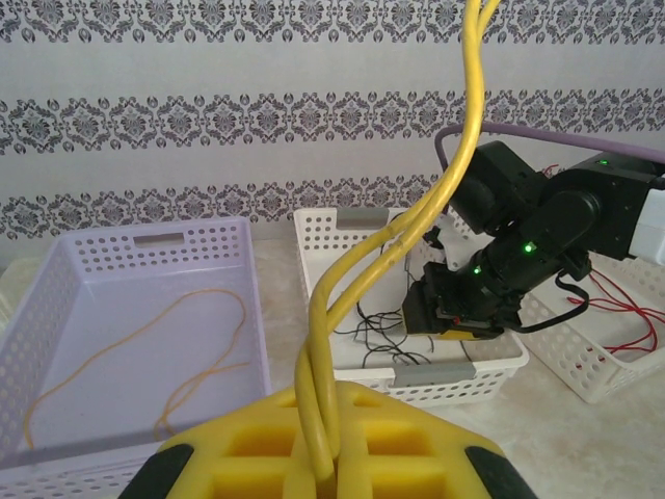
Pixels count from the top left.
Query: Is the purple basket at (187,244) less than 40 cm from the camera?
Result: no
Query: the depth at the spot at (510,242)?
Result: 33.4 cm
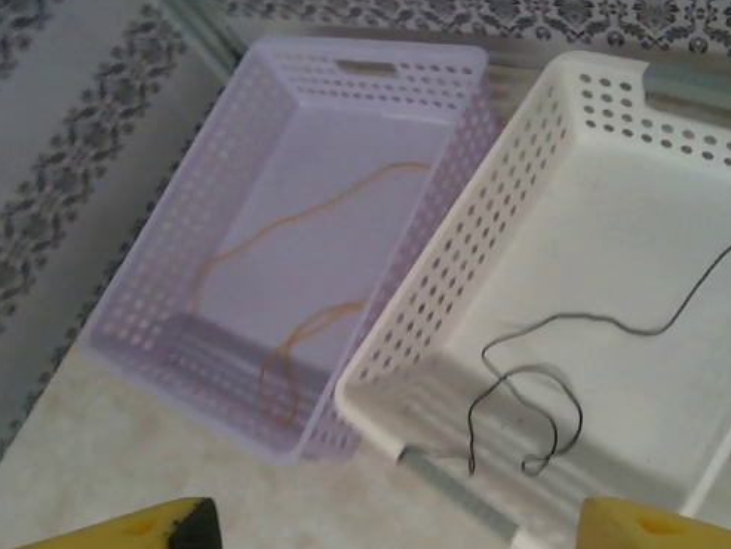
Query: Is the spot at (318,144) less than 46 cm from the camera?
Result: no
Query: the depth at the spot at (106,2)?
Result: 63.9 cm
